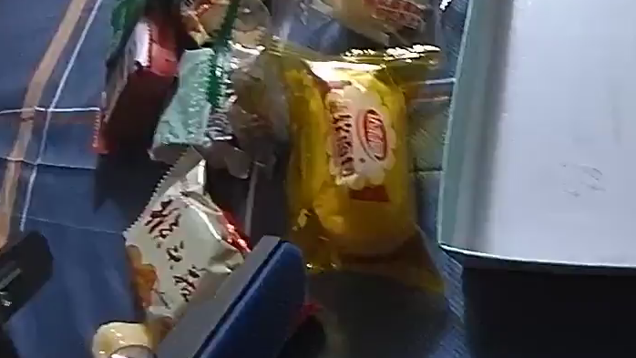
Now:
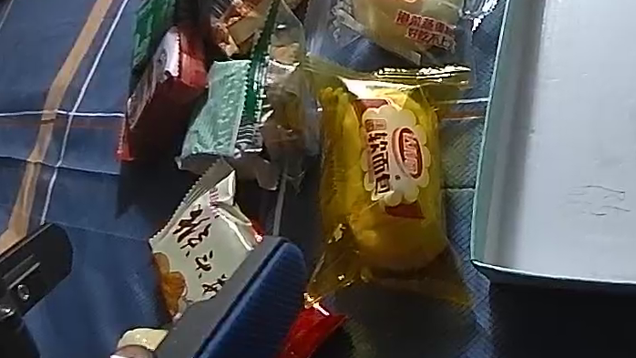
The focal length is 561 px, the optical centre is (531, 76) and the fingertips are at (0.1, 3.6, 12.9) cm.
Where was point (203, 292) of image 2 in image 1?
[175, 284]
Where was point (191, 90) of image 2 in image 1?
[162, 80]
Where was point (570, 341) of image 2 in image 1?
[547, 326]
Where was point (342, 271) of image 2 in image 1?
[310, 259]
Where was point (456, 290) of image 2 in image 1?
[427, 275]
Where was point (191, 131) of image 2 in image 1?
[162, 121]
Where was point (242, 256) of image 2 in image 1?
[213, 247]
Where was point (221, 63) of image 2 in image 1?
[192, 51]
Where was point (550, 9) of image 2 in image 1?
out of view
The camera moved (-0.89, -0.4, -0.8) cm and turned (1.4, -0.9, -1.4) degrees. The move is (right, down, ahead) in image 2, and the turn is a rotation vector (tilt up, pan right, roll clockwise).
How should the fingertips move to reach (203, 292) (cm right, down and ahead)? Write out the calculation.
Same point in image 1: (175, 284)
Lens distortion: too large to triangulate
Estimated depth ≈ 19.8 cm
Right of the camera ≈ -14.1 cm
Down from the camera ≈ 9.3 cm
Offset = (right, down, depth) − fingertips = (-14.1, 9.3, 19.8) − (0.1, 3.6, 12.9) = (-14.2, 5.7, 6.9) cm
Between the fingers? no
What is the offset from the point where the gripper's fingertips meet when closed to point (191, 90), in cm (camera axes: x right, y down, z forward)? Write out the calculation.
Same point in image 1: (162, 80)
Lens distortion: too large to triangulate
Estimated depth ≈ 25.4 cm
Right of the camera ≈ -17.7 cm
Down from the camera ≈ 0.7 cm
Offset = (right, down, depth) − fingertips = (-17.7, 0.7, 25.4) − (0.1, 3.6, 12.9) = (-17.8, -2.9, 12.5) cm
Between the fingers? no
